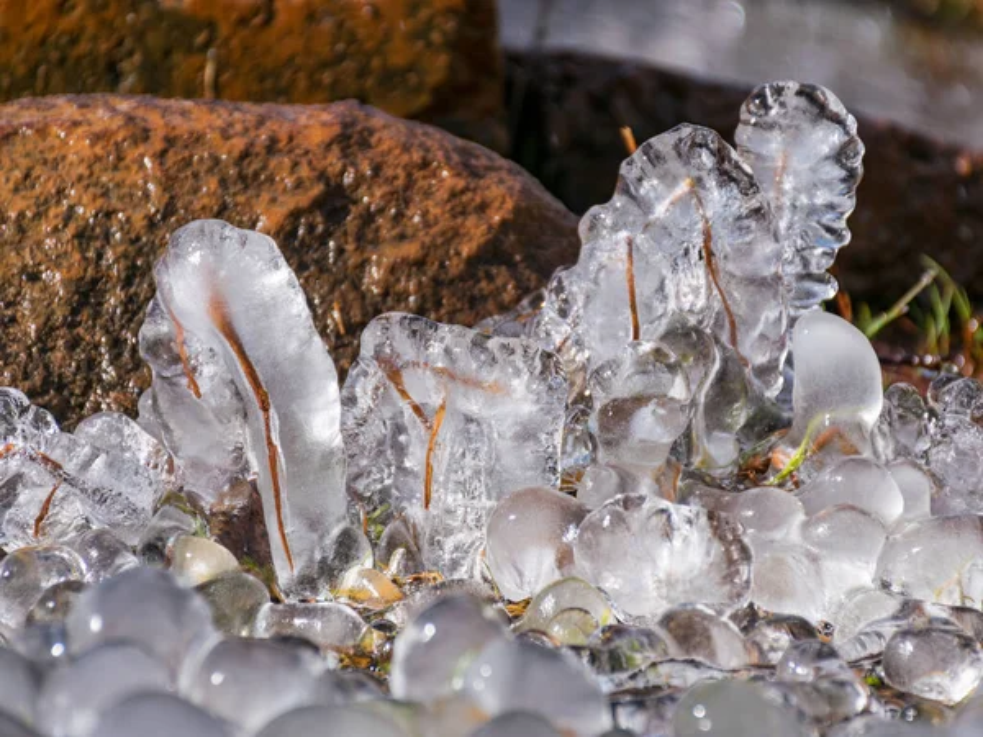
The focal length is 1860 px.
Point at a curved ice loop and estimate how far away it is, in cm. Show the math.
Location: (249, 388)
Edges: (190, 225), (321, 592)
Apparent size = √((321 - 190)² + (592 - 225)²) = 390 px
Actual size ≈ 8.3 cm
Depth = focal length · actual size / apparent size = 1860 · 8.3 / 390 = 39.6 cm
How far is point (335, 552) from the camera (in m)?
0.401
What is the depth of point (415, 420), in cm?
41.4
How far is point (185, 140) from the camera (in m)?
0.505
